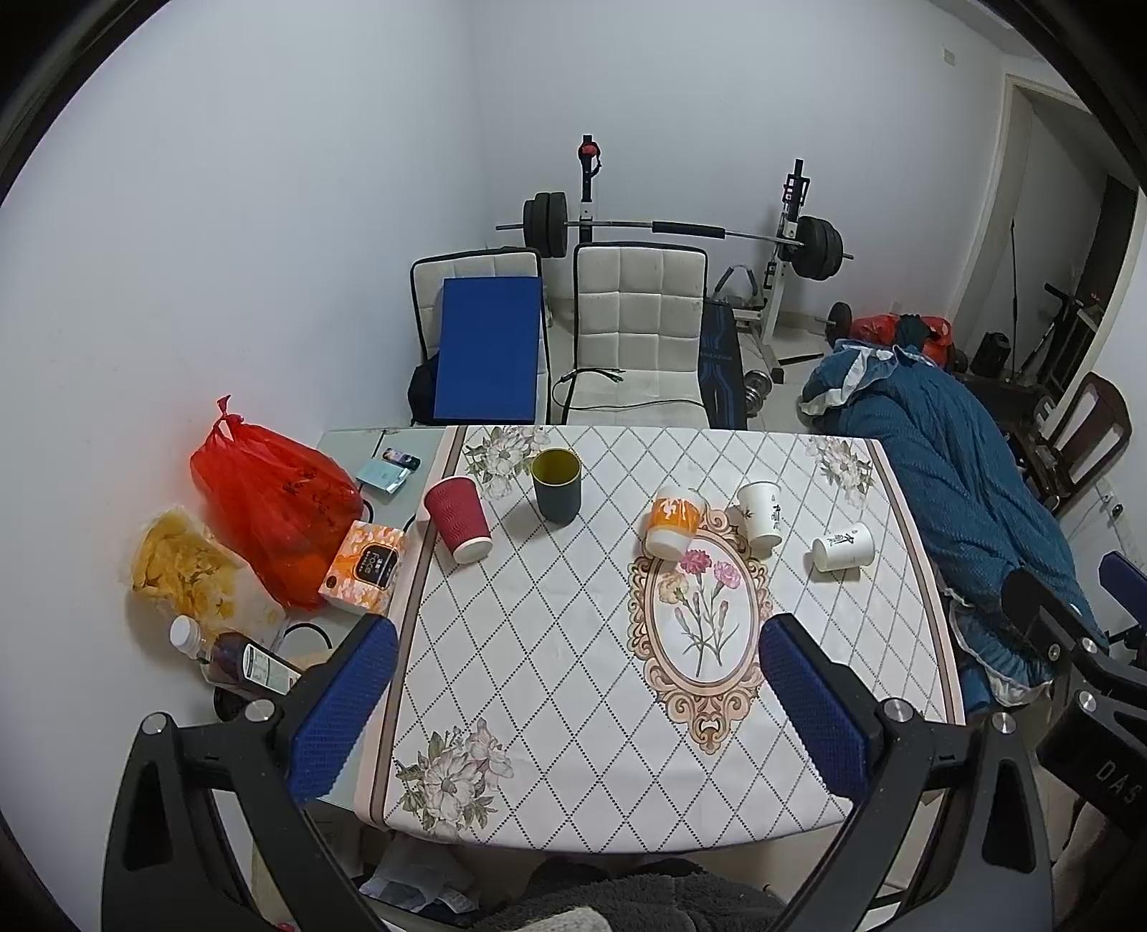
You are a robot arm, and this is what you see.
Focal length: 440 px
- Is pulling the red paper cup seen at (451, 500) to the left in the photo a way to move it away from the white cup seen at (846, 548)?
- Yes
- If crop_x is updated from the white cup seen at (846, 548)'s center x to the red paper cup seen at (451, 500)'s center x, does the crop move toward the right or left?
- Left
